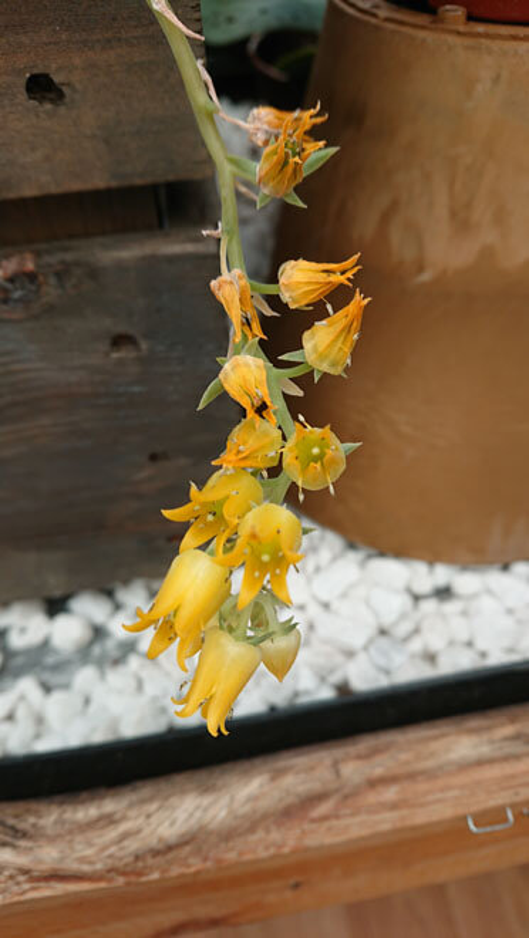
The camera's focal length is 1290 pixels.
Q: how long the cluster of yellow flowers at (249, 461) is in inches? No need to be exact. Tell me briefly.
A: 3 inches end to end.
Q: Along the viewing direction, how far away is the cluster of yellow flowers at (249, 461) in inches? No need to be exact. Answer in a sentence.
A: The depth is 7 inches.
